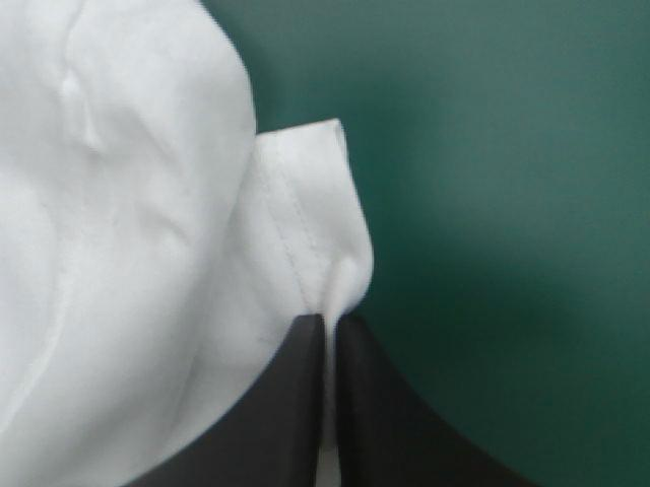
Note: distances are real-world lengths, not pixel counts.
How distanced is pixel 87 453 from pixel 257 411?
66 millimetres

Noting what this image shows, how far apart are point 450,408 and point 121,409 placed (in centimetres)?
7.9

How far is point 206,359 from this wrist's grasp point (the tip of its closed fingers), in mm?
30

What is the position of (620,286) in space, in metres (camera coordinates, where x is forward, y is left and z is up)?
(0.116, -0.068, -0.015)

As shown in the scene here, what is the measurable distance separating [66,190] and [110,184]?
0.01 metres

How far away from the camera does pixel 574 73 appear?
10.7 centimetres

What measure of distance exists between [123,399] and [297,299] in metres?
0.05

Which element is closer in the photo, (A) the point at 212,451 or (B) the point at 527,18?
(A) the point at 212,451

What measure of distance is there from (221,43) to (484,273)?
0.08m

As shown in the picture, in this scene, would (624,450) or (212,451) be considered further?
(624,450)

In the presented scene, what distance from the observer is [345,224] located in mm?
112

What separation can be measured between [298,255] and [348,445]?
4.2 cm

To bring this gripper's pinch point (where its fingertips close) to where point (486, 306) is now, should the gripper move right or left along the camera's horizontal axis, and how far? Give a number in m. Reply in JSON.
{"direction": "right", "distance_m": 0.037}

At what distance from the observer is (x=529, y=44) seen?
0.347 feet

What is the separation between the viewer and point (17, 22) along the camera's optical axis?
0.335 feet

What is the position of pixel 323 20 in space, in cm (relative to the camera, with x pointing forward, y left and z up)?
(10.8, 0.0, 4.3)

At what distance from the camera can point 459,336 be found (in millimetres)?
122

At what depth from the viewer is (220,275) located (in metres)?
0.12

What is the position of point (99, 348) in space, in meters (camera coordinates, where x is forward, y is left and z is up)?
(0.112, 0.050, -0.029)

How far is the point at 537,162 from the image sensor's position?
0.365 feet

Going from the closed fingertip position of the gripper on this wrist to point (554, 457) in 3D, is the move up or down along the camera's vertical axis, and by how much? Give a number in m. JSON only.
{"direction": "down", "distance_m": 0.027}

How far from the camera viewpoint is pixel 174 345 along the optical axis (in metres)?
0.12

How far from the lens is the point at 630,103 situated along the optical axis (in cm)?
10.7

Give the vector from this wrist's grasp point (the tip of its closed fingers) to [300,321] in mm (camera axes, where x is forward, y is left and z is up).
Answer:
(-9, 7, 9)

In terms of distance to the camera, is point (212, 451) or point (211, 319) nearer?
point (212, 451)
